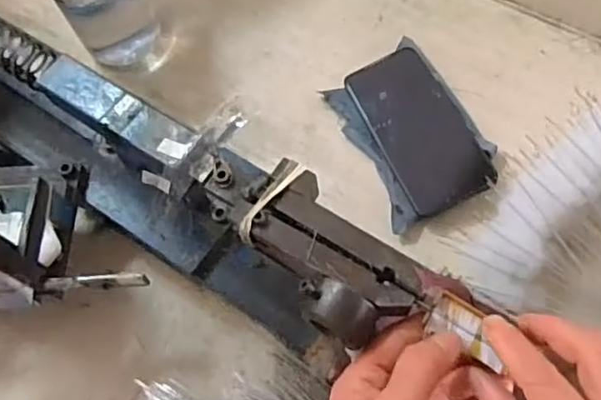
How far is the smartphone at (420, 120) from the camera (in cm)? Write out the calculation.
Opposite edges: (380, 58), (464, 202)
Actual size across the line of sight ≈ 15.2 cm
Size in the image = sqrt((464 - 380)^2 + (202 - 58)^2) = 167 px
Focal length ≈ 600 px
Depth = focal length * actual size / size in the image = 600 * 15.2 / 167 = 54.6 cm
